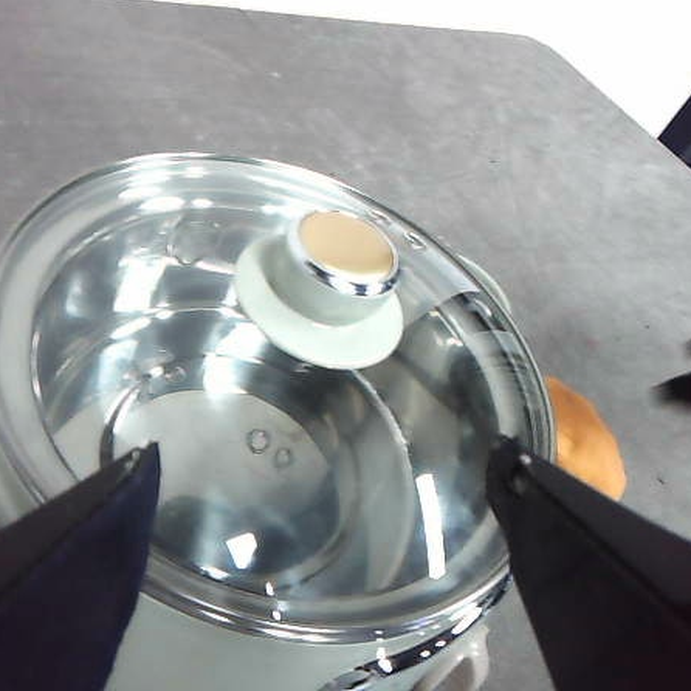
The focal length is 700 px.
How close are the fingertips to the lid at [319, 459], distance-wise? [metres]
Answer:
About 0.250 m.
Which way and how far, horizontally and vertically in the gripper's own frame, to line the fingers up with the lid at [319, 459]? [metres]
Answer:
Left by 0.003 m, then down by 0.131 m.
